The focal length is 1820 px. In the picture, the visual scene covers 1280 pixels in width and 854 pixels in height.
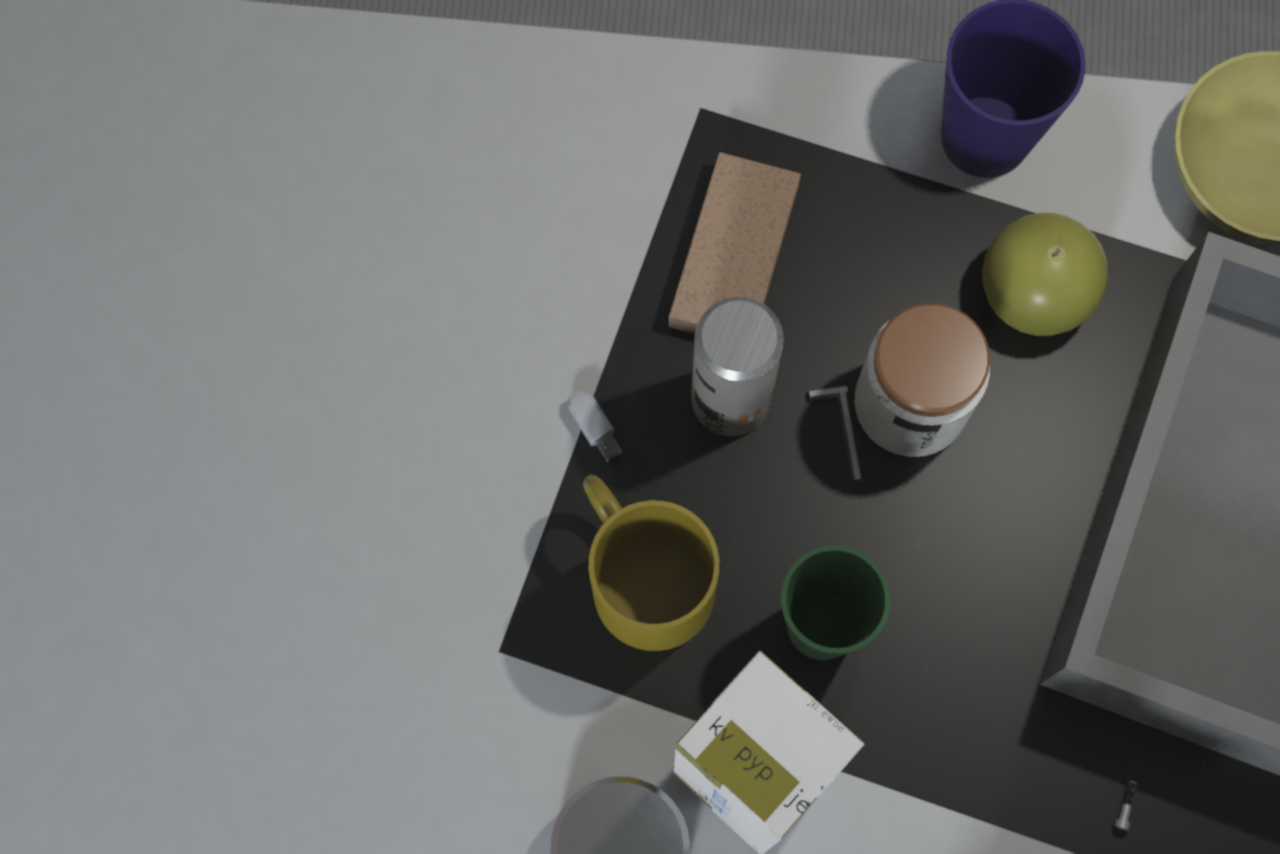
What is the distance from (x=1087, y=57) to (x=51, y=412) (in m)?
1.476

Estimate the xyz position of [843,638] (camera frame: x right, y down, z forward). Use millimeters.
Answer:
(131, 136, 1170)

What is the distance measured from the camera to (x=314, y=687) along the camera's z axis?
117.0cm

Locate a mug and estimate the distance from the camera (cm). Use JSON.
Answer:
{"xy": [651, 570], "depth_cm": 118.3}

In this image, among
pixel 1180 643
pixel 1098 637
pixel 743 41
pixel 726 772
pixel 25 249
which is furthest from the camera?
pixel 743 41

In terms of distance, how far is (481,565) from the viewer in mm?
1190

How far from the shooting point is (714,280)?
1.217 m

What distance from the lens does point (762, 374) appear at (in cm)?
108.7

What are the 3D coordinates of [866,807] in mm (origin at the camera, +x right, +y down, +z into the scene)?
(142, 239, 1146)

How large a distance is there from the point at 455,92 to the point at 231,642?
16.19 inches

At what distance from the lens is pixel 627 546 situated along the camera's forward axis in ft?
3.897

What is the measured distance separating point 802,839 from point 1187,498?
337 millimetres

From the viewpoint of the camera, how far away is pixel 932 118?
1272mm

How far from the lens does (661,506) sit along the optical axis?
1112 mm

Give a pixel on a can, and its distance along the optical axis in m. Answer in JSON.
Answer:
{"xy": [735, 365], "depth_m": 1.084}

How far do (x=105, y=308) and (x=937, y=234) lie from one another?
0.570 m

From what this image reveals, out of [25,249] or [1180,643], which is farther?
[25,249]

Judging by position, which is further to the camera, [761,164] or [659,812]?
[761,164]

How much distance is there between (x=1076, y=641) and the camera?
109.7 centimetres
